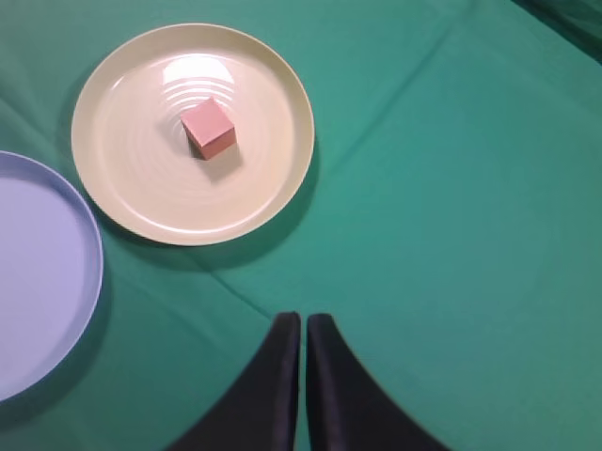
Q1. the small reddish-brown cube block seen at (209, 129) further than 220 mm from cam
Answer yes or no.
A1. Yes

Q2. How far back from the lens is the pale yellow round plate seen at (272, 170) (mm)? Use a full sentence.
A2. Along the camera's viewing axis, the pale yellow round plate seen at (272, 170) is 378 mm out.

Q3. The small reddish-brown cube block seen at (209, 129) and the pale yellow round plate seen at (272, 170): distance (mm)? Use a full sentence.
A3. Measured point to point, the small reddish-brown cube block seen at (209, 129) and the pale yellow round plate seen at (272, 170) are 60 mm apart.

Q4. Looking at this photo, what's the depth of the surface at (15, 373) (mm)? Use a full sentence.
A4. The range from the camera to the surface at (15, 373) is 325 mm.

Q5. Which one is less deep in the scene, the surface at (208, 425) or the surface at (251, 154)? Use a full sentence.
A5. In the depth comparison of the surface at (208, 425) and the surface at (251, 154), the closer one is the surface at (208, 425).

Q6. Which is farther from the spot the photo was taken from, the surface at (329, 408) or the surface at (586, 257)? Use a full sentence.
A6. Between the surface at (586, 257) and the surface at (329, 408), the one that lies farther from the camera is the surface at (586, 257).

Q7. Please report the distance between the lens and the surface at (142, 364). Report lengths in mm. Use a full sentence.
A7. Seen from the camera, the surface at (142, 364) lies at a depth of 341 mm.

